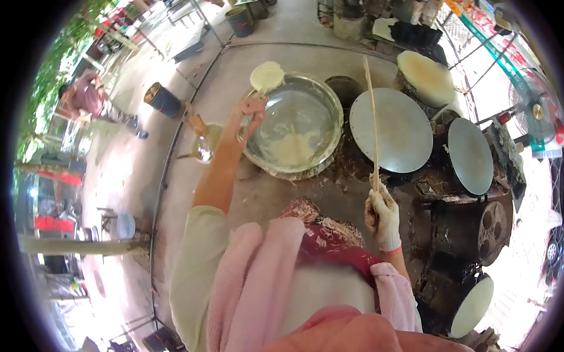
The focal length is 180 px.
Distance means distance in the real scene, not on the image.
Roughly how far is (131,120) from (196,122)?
199.8cm

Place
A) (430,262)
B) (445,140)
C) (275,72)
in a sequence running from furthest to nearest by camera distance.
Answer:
(430,262) > (445,140) > (275,72)

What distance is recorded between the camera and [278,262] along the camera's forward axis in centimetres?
21.6

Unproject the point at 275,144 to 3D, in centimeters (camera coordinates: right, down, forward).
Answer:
(-3.7, -16.5, 95.9)

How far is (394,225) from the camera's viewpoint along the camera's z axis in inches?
13.39

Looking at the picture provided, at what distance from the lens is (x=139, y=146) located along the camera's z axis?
182.5 cm

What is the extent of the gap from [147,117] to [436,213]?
10.956 feet

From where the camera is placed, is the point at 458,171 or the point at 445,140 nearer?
the point at 458,171

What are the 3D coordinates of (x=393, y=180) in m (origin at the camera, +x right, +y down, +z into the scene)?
(0.693, 0.018, 0.994)

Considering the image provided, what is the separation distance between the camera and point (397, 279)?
0.714 ft

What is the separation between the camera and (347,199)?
1394mm

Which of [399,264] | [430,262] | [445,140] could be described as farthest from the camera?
[430,262]

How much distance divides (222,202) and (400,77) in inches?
42.30

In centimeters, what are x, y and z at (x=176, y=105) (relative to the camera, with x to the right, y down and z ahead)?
(-129.6, -87.4, 185.8)

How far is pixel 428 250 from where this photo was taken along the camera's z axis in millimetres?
938

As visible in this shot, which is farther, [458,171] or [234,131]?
[458,171]

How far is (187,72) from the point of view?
198.5 cm

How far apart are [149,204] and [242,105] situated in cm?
197.9

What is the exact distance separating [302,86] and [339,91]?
50.7 cm

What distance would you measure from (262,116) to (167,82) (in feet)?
8.283

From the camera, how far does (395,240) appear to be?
337 mm

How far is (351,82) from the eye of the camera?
107.8cm
